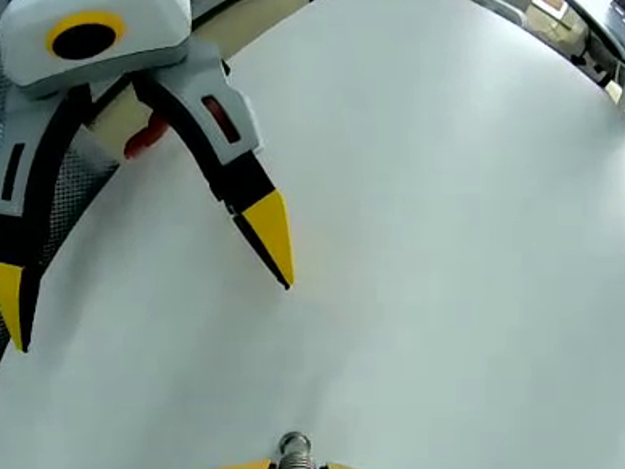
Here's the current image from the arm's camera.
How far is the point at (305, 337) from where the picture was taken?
From the viewpoint of this photo, the point at (305, 337) is 18.5 cm away.
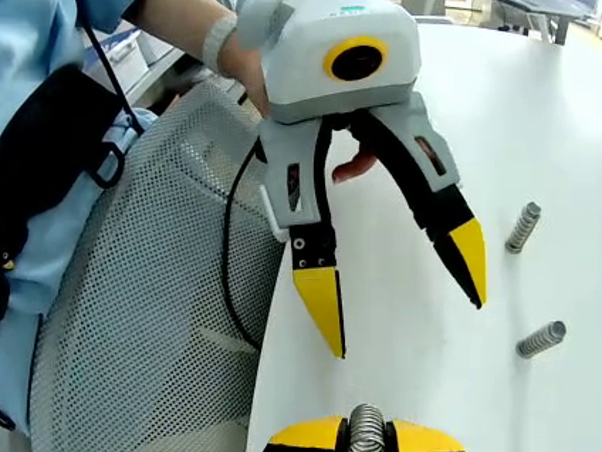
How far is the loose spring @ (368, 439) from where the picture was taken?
From the viewpoint of this photo, the loose spring @ (368, 439) is 8.3 cm away.
